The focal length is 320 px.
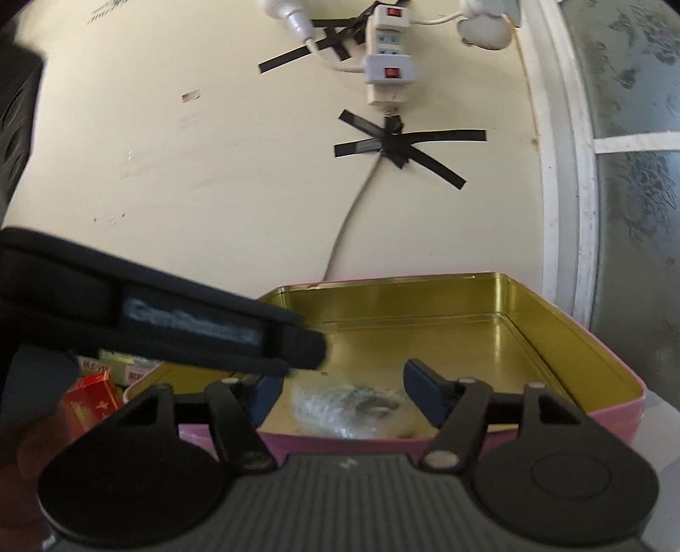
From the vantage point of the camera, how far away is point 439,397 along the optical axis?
98 mm

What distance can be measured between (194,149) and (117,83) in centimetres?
24.0

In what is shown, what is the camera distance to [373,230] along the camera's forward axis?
1.465 ft

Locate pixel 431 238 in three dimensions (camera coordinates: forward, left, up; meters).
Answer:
(0.452, -0.123, 0.082)

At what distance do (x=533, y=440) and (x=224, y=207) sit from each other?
1.520 ft

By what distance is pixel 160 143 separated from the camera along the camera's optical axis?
15.55 inches

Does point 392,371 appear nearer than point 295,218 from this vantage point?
Yes

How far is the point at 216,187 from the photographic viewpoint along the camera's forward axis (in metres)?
0.420

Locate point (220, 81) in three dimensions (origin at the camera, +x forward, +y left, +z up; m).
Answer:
(0.372, 0.193, 0.324)

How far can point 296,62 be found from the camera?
371mm

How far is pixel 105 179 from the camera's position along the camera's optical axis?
0.403m

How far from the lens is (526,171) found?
424mm

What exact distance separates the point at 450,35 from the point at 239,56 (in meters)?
0.333

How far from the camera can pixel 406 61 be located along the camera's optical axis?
32.4 centimetres

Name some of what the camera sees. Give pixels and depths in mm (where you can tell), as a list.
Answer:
- white power strip [387, 55]: 321 mm
- frosted window [638, 170]
- red box [92, 401]: 190 mm

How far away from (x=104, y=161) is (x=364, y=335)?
528mm

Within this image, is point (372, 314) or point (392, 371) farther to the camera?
point (372, 314)

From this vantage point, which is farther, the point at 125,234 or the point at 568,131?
the point at 125,234
